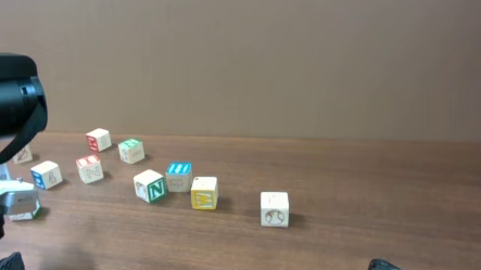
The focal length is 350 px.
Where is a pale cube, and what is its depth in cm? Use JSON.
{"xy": [274, 200], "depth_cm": 39.8}
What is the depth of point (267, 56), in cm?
57.5
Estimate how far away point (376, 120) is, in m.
0.575
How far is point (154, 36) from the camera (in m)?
0.608
